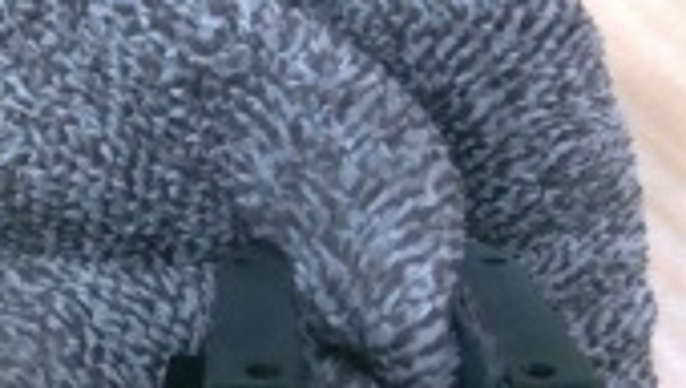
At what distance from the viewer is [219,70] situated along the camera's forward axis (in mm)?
86

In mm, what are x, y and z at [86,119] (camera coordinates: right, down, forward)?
(-25, -7, 84)

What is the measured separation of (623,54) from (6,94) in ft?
0.322

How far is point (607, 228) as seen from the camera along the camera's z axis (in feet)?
0.309

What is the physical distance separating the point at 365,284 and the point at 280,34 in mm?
27

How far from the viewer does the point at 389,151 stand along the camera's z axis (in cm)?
8.5

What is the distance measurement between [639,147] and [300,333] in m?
0.078

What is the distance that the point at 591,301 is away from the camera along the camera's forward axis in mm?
92

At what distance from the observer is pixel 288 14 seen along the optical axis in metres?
0.090

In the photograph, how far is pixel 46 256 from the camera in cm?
8.3

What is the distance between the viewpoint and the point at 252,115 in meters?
0.085

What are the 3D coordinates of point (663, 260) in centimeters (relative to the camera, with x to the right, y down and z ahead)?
(4.6, 1.0, 12.8)

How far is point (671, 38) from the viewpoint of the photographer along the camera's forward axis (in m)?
0.144

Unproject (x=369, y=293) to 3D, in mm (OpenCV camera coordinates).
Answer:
(2, 9, 79)

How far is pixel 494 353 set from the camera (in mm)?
73

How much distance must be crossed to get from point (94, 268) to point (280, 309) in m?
0.020

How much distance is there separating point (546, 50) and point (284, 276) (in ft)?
0.118

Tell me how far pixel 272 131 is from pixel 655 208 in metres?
0.071
